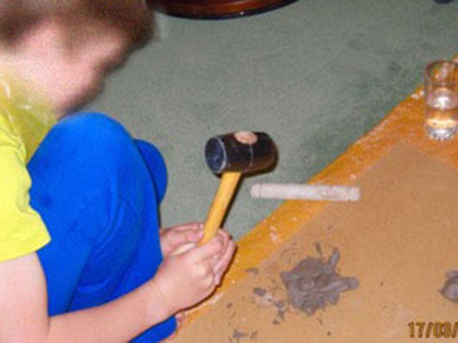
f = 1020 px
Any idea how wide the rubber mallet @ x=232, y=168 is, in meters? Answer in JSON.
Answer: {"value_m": 0.081}
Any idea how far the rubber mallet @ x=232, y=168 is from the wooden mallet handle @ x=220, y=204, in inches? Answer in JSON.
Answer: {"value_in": 2.3}
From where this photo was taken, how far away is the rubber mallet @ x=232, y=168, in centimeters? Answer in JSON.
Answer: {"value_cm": 135.6}
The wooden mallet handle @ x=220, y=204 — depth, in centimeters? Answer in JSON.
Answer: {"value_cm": 138.3}
